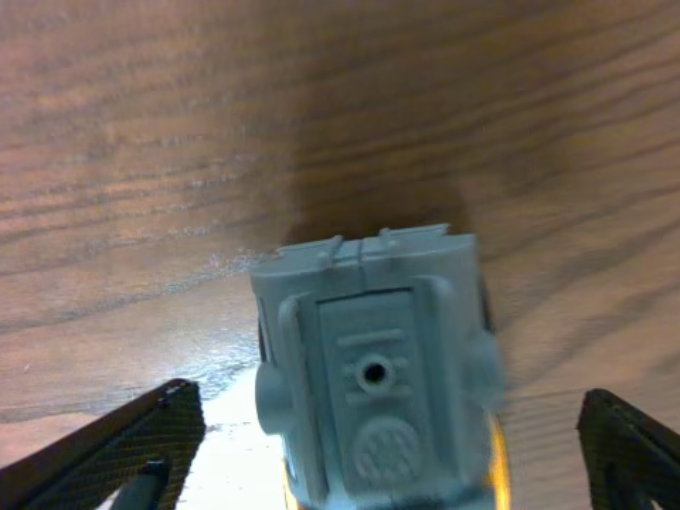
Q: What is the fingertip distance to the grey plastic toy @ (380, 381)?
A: Roughly 1.7 centimeters.
